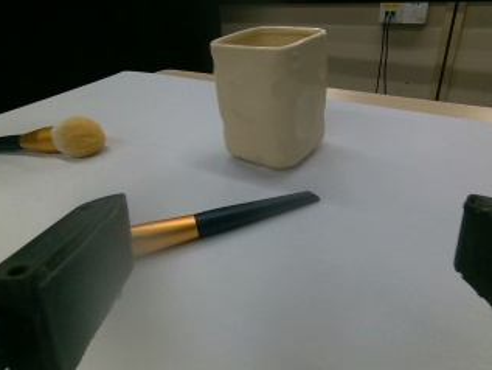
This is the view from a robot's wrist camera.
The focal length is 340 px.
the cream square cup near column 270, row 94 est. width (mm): 96
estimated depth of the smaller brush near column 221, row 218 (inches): 10
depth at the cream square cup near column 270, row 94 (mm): 264
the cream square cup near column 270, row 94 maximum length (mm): 135
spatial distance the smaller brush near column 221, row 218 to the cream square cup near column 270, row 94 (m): 0.10
